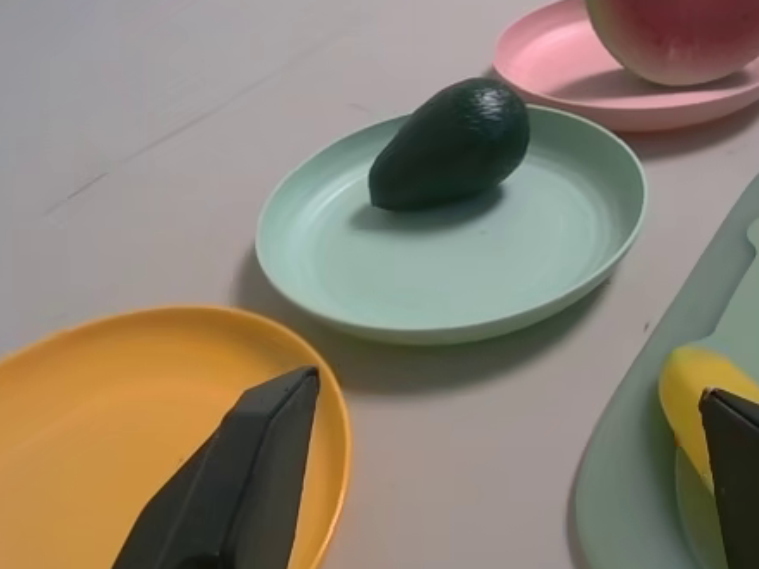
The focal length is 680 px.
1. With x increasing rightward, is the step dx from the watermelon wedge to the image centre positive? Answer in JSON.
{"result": "no"}
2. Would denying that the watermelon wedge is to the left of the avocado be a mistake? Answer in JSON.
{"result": "no"}
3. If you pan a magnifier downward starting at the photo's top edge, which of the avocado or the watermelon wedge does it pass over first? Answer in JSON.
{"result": "the watermelon wedge"}
